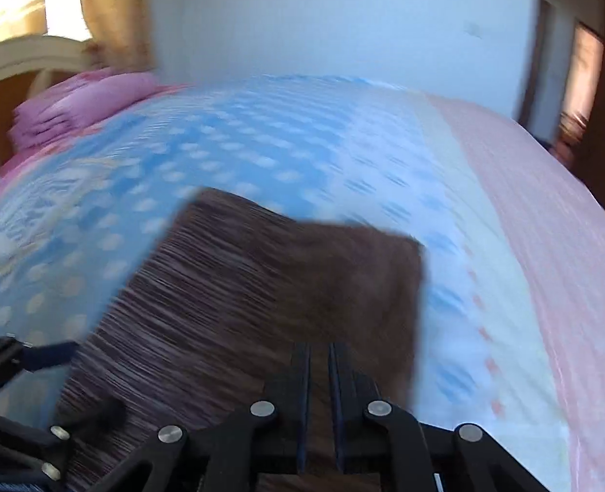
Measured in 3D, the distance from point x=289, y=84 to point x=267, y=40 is 48.7 inches.
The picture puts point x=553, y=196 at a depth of 14.8 inches.
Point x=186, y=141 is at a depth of 20.0 inches.
